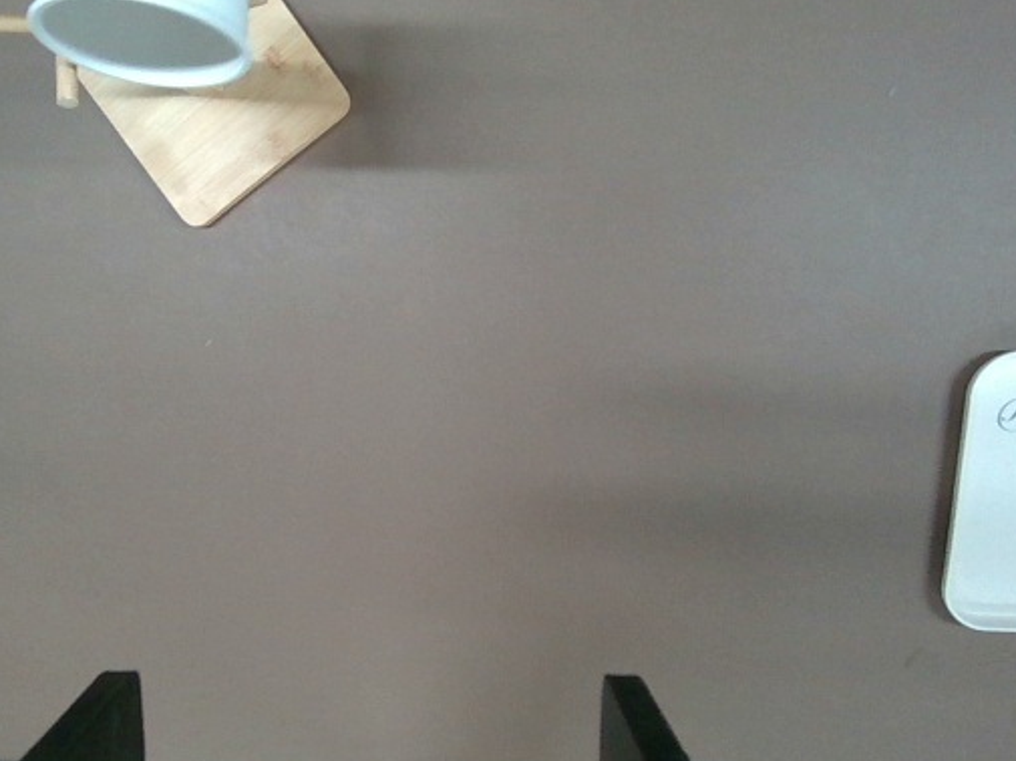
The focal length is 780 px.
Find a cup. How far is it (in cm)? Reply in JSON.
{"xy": [139, 5], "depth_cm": 32.4}
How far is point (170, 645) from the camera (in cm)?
68.5
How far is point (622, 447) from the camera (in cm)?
62.1
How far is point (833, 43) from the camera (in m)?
0.558
